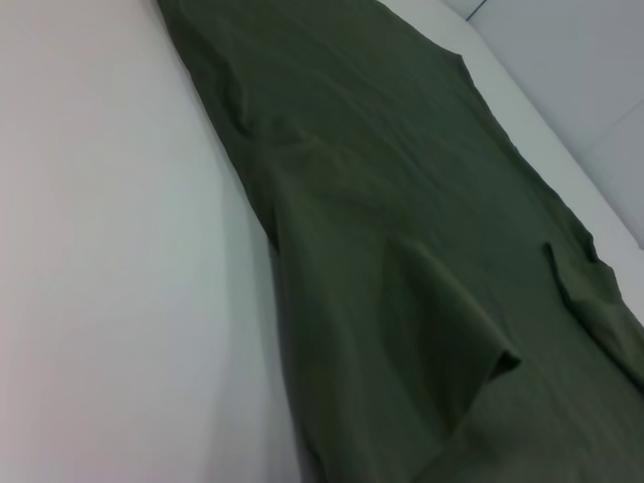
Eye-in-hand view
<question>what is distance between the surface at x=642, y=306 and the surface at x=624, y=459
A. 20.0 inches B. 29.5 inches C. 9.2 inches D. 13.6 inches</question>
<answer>D</answer>
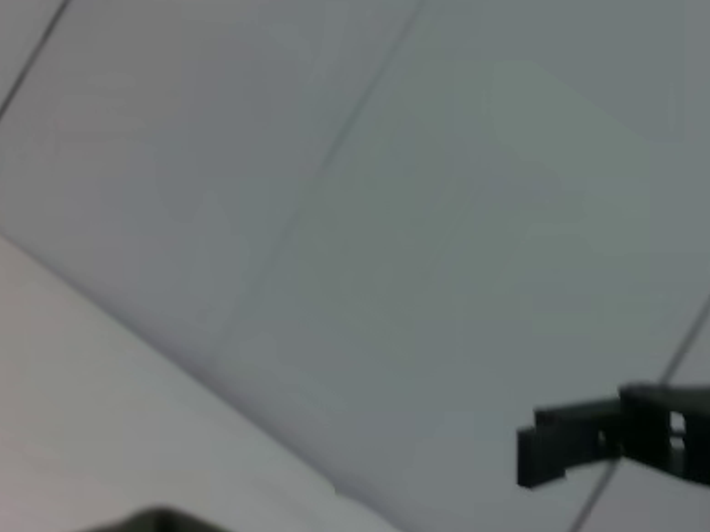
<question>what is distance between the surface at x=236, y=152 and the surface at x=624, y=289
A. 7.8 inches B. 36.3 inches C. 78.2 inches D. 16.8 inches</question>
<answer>D</answer>
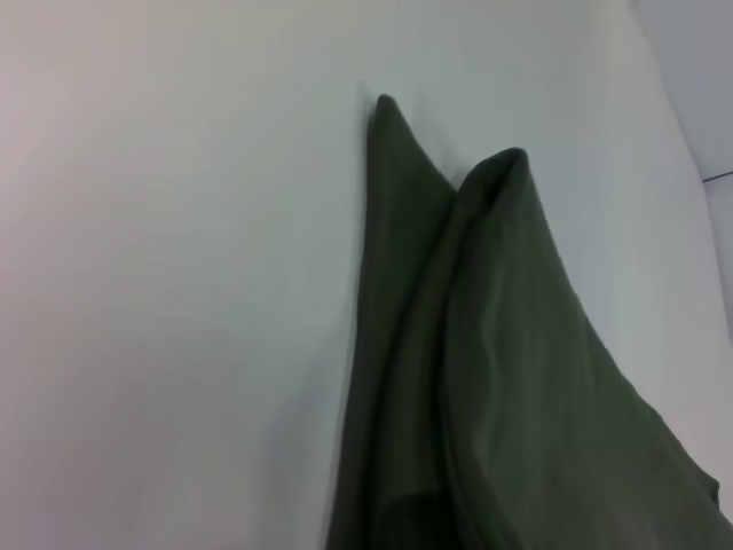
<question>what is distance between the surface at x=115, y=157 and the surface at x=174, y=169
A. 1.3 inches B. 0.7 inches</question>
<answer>B</answer>
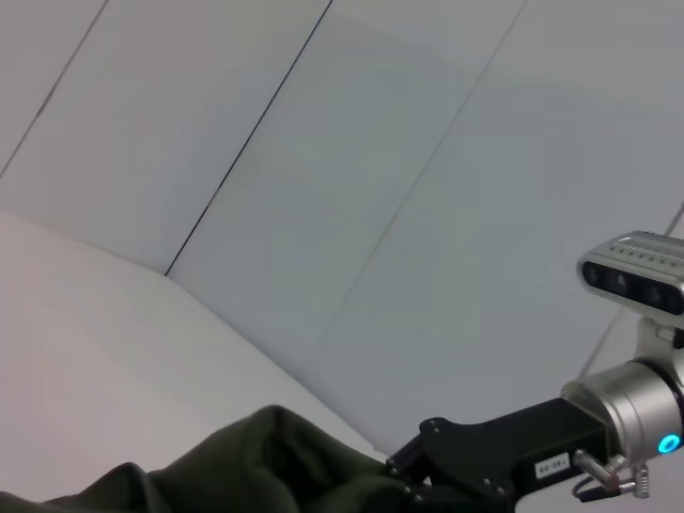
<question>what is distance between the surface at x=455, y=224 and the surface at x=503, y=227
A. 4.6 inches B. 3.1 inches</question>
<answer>B</answer>
